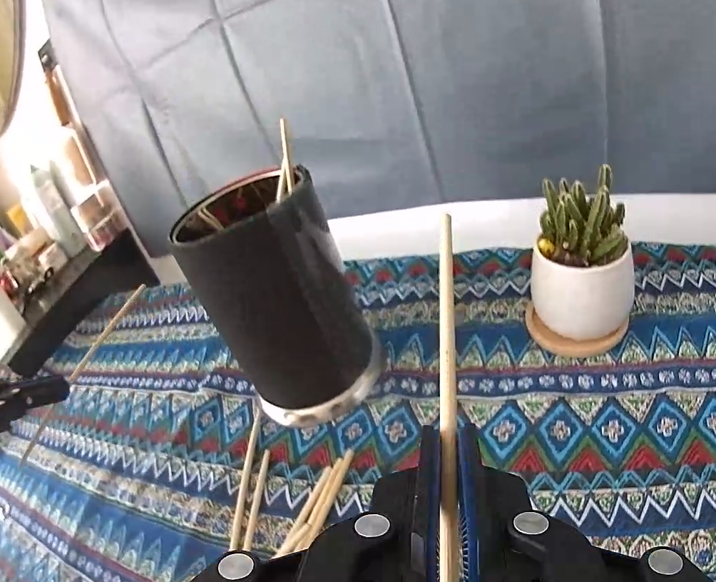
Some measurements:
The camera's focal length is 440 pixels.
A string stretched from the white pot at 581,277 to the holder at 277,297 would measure 19.5 centimeters.
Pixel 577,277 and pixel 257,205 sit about 23.7 centimeters from each other.
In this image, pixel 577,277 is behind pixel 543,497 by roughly 4.0 centimeters.
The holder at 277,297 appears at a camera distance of 27.5 centimeters.
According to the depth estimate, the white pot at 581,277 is 25.7 centimeters from the camera.
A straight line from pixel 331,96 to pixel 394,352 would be 31.3 centimeters long.
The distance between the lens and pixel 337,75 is 46.5 centimeters.
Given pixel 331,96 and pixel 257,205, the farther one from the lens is pixel 331,96.
